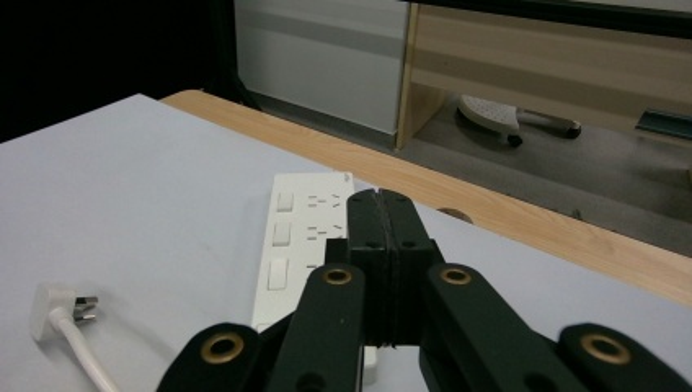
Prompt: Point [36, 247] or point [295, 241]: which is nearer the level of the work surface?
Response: Point [36, 247]

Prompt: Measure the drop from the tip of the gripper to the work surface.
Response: Approximately 0.170 metres

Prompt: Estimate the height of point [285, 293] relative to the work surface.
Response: Approximately 0.024 metres

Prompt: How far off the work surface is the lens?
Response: Approximately 0.246 metres

